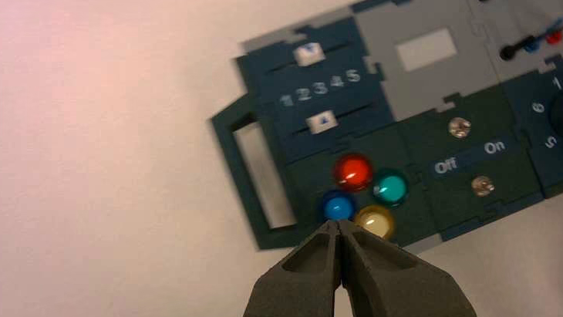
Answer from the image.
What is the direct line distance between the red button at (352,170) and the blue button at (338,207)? 3.2 centimetres.
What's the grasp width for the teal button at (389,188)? 2.8 centimetres.
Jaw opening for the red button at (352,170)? 3.0 centimetres.
